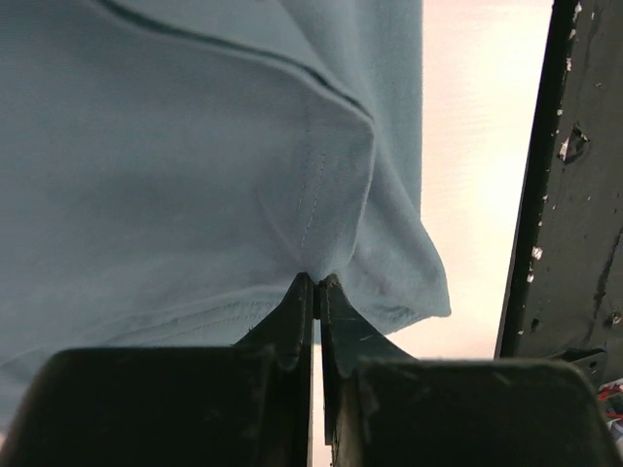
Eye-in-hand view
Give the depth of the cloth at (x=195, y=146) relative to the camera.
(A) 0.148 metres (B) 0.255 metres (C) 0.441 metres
(A) 0.148 metres

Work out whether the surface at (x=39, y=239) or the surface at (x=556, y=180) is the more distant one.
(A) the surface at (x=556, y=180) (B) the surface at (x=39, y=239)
(A) the surface at (x=556, y=180)

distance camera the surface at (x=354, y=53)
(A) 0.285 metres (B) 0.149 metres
(B) 0.149 metres

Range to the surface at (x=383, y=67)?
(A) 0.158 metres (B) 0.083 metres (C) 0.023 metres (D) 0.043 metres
(A) 0.158 metres

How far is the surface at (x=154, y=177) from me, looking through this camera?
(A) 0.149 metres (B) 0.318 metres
(A) 0.149 metres

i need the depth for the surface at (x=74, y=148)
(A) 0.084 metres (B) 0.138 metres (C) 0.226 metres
(B) 0.138 metres

